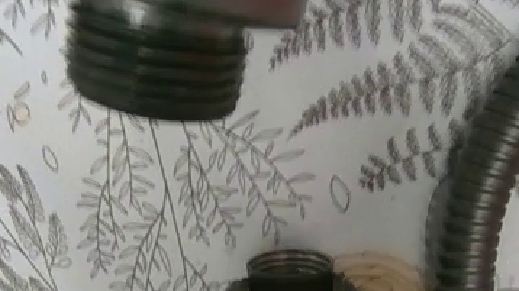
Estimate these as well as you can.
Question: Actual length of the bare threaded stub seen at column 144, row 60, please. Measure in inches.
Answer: About 0.8 in.

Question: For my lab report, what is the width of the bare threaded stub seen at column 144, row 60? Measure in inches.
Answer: About 0.5 in.

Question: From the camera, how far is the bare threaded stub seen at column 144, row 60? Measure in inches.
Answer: About 2.4 in.

